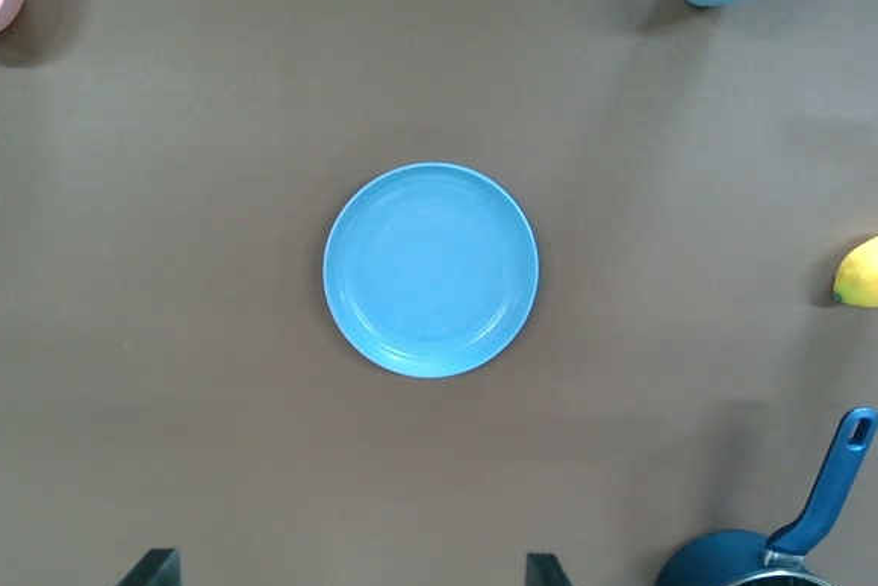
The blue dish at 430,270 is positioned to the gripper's right.
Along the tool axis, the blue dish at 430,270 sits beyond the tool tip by 407mm.
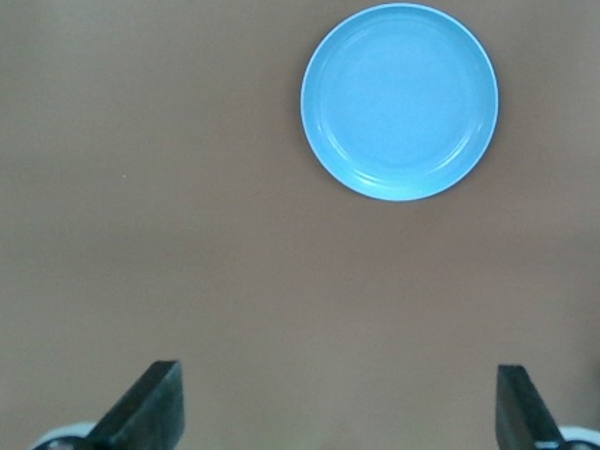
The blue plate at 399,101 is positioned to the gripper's right.
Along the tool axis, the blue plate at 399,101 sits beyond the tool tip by 404mm.
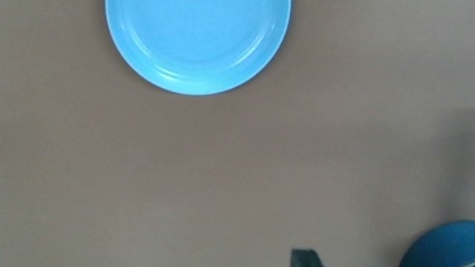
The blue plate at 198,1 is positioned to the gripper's right.
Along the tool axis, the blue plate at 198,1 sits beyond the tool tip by 404mm.
